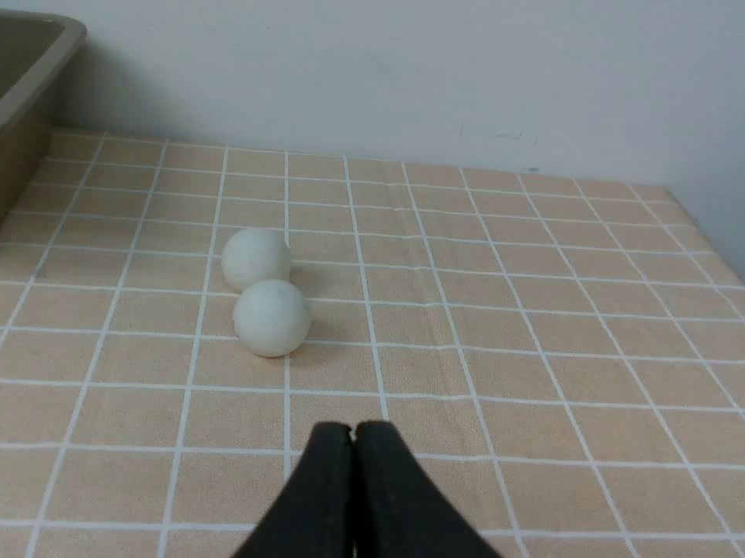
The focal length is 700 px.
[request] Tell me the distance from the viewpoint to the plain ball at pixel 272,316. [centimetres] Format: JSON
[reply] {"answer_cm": 34.7}
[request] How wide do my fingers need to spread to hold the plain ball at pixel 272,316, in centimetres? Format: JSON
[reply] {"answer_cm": 3.8}
